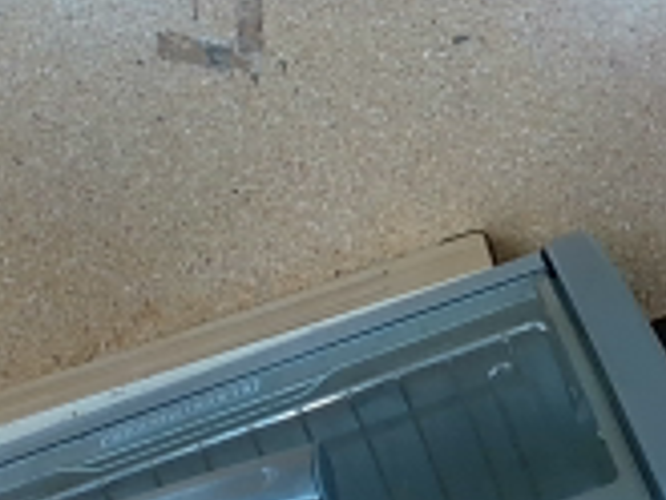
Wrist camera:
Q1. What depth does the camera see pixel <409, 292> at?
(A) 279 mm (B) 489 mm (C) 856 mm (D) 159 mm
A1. (B) 489 mm

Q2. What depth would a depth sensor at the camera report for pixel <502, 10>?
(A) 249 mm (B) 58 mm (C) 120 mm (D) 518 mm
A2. (D) 518 mm

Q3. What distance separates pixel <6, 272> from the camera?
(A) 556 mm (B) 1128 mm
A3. (A) 556 mm

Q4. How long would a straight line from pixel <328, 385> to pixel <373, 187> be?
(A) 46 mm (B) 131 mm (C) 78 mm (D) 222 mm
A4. (B) 131 mm

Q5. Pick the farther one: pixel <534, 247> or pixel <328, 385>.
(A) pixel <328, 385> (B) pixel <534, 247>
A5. (B) pixel <534, 247>

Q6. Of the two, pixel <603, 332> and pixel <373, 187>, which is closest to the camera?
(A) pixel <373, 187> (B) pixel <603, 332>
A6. (B) pixel <603, 332>

